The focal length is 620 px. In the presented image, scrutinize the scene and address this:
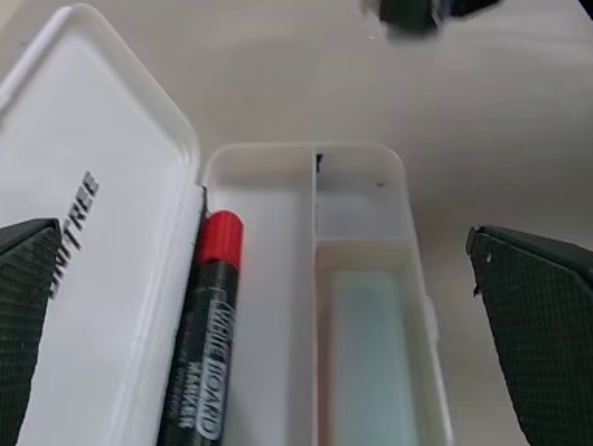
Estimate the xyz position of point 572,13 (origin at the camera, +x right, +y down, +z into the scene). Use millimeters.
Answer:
(160, -123, 371)

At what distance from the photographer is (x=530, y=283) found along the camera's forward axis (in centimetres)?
8.9

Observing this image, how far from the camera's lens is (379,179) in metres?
0.262

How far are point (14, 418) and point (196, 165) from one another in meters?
0.181

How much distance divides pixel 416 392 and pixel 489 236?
0.337 ft

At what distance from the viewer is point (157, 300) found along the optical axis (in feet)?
0.655

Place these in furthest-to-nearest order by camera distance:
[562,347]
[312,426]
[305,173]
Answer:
[305,173], [312,426], [562,347]

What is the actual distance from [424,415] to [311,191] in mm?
99

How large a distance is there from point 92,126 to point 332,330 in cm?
10.6

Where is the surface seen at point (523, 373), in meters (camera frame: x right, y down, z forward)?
(0.032, 0.021, 0.090)

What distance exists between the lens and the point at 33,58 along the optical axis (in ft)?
0.582

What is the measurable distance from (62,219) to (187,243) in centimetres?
5.9

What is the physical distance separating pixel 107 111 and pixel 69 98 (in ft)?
0.069

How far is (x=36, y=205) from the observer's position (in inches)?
6.43

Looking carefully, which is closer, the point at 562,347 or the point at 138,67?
the point at 562,347

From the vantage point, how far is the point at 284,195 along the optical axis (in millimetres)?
261

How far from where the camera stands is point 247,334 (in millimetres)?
213

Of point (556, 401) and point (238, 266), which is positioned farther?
point (238, 266)

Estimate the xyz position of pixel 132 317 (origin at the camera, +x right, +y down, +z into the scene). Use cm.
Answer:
(-5.1, 3.0, 18.8)

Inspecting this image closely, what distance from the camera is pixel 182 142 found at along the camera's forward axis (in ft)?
0.823

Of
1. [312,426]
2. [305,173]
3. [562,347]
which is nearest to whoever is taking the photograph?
[562,347]

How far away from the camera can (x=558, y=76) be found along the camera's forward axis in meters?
0.322

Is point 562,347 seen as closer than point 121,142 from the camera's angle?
Yes
